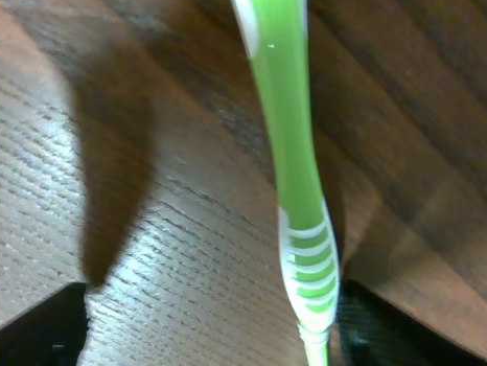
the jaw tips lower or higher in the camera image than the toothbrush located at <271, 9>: lower
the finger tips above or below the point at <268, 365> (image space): above
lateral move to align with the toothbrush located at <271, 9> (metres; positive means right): 0.013
